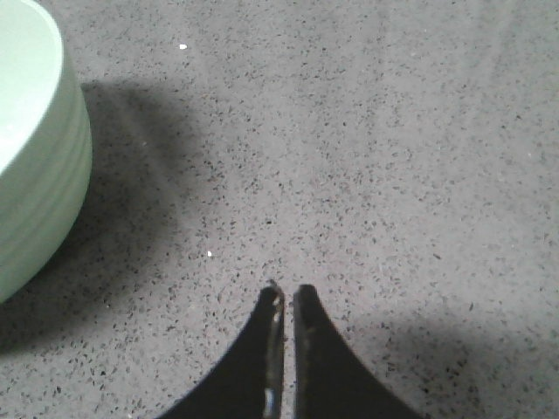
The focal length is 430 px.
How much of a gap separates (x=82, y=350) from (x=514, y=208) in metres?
0.229

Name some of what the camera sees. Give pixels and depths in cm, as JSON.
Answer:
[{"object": "bowl", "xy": [35, 175], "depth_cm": 16.7}]

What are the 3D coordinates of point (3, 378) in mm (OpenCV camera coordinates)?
(-133, 85, 204)

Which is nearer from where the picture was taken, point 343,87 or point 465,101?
point 465,101

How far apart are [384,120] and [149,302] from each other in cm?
17.6

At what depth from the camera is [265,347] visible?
3.24 inches

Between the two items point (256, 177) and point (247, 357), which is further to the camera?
point (256, 177)

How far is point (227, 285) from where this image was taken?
0.219 metres

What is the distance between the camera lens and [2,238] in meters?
0.164

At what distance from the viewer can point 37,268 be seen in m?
0.202

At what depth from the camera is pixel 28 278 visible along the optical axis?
20.1cm

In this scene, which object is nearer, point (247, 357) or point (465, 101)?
point (247, 357)

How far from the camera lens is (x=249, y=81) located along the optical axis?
308 millimetres

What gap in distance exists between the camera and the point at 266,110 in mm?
290

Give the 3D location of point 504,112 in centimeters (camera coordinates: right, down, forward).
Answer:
(13.5, -5.4, 26.4)

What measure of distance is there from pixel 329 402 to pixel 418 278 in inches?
6.15

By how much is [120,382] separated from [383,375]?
11.9 cm

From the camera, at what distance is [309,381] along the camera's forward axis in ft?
0.235
